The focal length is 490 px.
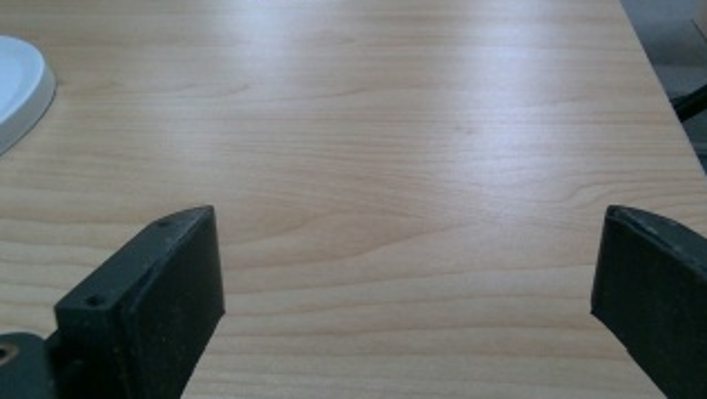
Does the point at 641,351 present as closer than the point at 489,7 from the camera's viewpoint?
Yes

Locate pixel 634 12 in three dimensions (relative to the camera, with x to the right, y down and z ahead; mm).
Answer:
(1134, -756, 1911)

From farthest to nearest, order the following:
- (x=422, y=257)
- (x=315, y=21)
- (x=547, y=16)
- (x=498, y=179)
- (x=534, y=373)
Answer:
(x=315, y=21) → (x=547, y=16) → (x=498, y=179) → (x=422, y=257) → (x=534, y=373)

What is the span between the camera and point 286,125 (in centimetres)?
23.9

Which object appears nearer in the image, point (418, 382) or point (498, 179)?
point (418, 382)

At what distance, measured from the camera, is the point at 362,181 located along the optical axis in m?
0.201

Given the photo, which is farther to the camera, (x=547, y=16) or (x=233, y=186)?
(x=547, y=16)

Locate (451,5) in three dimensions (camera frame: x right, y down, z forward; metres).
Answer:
(0.069, -0.135, 0.338)

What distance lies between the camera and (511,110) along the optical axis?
0.758 feet

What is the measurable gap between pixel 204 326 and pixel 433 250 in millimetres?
95

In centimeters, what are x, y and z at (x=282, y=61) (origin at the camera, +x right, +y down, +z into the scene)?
(-4.2, -8.2, 29.4)

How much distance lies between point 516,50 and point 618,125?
0.290 ft

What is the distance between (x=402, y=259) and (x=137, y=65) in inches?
9.06

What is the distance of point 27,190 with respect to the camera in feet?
0.719

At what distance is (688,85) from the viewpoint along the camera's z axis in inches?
57.64

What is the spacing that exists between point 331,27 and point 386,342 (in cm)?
24.2

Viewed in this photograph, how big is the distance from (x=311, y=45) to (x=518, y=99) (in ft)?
0.446

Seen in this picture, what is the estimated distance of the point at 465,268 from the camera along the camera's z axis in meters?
0.161

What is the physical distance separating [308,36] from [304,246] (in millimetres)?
188

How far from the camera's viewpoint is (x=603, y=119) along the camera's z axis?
218mm

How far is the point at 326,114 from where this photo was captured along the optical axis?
24.3 centimetres

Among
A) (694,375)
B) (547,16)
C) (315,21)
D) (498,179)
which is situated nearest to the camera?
(694,375)

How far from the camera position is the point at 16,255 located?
0.616 ft
